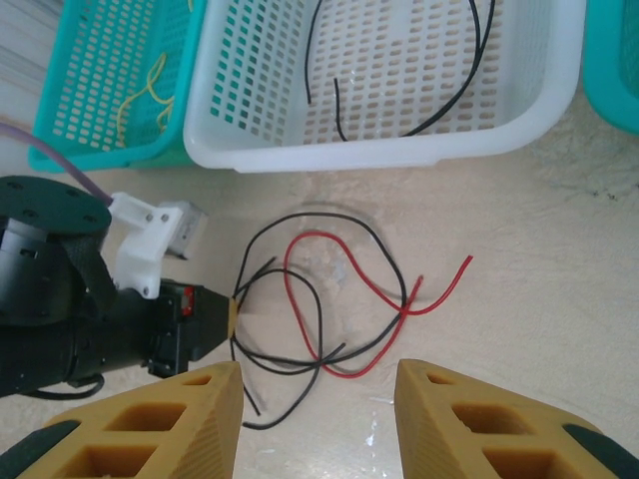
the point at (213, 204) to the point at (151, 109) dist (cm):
18.7
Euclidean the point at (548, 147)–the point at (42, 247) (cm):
31.5
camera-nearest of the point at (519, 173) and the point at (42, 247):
point at (42, 247)
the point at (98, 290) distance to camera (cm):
22.0
